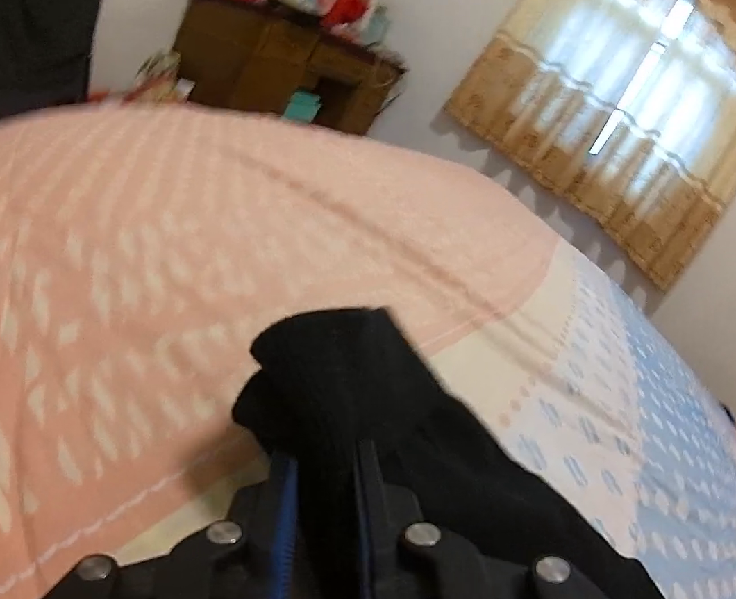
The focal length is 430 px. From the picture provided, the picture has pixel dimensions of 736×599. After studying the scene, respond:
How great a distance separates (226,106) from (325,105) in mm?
728

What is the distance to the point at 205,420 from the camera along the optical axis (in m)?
0.138

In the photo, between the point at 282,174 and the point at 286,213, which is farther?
the point at 282,174

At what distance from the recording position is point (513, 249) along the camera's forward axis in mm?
681

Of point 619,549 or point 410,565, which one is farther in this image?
point 619,549

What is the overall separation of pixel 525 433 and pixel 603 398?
0.206 metres

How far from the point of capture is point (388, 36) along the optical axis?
223.5 cm

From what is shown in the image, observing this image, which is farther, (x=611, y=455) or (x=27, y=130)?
(x=611, y=455)

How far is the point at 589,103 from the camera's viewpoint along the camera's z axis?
5.974ft

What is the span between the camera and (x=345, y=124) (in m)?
2.189

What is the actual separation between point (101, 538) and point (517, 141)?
7.626 ft

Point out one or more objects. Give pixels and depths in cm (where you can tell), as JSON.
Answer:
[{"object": "wooden dresser", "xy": [282, 60], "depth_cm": 154.2}, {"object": "pants", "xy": [337, 372]}, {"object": "curtained window", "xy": [636, 101]}, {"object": "dark suitcase", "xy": [25, 32]}]

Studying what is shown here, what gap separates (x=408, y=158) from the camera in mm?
793

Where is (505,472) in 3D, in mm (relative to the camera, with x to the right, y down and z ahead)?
(67, 80, 183)

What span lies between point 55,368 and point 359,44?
6.929ft

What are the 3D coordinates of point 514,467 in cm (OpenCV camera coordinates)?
(7.5, 8.1, 19.2)

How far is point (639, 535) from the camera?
25.7 cm

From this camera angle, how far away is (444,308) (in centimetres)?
33.7
